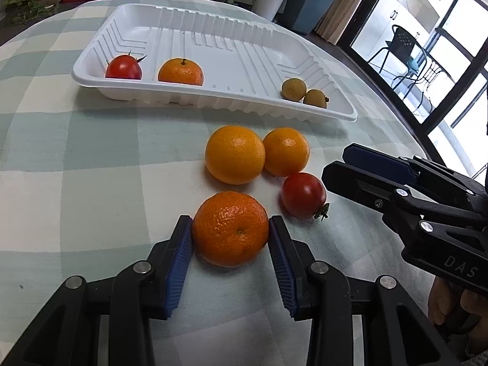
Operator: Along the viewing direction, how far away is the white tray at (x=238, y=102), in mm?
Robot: 197
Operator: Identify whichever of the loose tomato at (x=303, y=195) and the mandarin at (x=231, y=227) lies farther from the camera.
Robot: loose tomato
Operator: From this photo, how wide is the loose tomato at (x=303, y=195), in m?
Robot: 0.034
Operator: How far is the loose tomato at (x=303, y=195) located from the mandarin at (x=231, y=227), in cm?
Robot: 7.1
